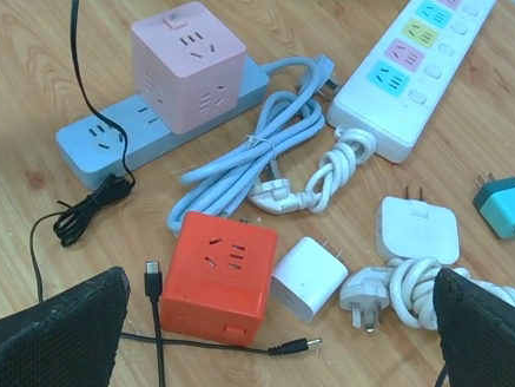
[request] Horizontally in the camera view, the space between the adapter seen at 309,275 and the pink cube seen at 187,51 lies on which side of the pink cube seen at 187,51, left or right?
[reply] Right
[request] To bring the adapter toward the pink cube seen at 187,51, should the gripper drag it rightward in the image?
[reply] No
